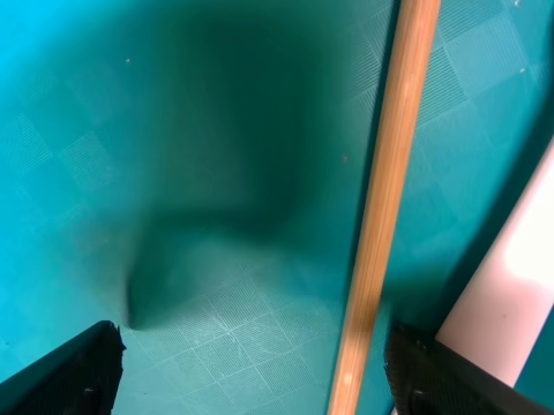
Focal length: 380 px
<question>Horizontal alignment with the white plastic fork requires moving which way, left or right?</question>
<answer>Easy: right.</answer>
<question>What two moves in the plane normal to the approach direction would put the TCP in line with the thin wooden stick?</question>
<answer>Translate 30mm to the right and 33mm up.</answer>
